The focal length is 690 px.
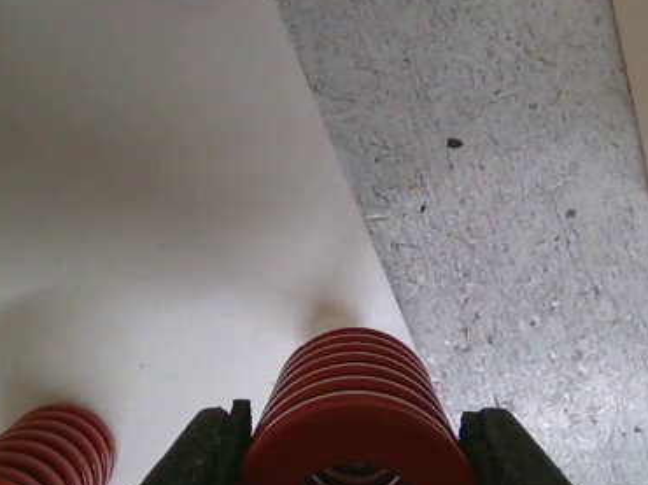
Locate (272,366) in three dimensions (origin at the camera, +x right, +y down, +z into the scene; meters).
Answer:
(-0.014, 0.035, 0.194)

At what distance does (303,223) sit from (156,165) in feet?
0.141

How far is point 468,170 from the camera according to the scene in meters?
0.205

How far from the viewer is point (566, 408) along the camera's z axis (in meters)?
0.212

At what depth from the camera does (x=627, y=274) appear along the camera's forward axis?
0.210 m

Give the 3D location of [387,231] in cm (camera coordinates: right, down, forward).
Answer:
(1.9, -0.3, 20.5)

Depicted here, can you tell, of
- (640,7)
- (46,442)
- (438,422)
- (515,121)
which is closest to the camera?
(438,422)

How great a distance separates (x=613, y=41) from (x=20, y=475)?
0.198 meters

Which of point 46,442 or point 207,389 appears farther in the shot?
point 207,389

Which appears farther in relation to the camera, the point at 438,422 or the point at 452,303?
the point at 452,303

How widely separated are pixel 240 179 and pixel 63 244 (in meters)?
0.051

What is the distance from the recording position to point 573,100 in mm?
206

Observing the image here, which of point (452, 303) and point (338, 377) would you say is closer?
point (338, 377)

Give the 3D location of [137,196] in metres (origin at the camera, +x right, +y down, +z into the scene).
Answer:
(-0.051, -0.013, 0.189)

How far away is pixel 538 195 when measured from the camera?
20.7cm

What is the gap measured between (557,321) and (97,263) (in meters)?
0.137

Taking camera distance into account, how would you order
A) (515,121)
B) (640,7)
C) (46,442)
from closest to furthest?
(46,442), (640,7), (515,121)

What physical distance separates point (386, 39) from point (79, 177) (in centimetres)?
9.6

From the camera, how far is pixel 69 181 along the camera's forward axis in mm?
188

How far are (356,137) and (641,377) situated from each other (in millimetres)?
118

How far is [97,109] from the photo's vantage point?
187mm

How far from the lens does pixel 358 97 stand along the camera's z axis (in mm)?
203

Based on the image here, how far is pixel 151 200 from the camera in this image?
189mm
